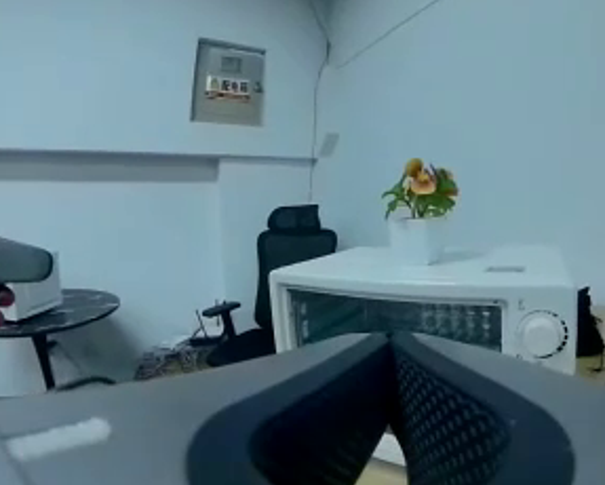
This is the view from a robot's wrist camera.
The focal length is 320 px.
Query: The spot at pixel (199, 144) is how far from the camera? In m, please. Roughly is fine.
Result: approx. 1.9 m
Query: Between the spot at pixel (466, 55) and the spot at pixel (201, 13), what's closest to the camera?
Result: the spot at pixel (466, 55)
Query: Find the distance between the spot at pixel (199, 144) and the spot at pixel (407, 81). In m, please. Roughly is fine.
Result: approx. 1.3 m
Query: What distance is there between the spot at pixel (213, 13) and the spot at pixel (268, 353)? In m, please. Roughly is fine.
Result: approx. 2.0 m
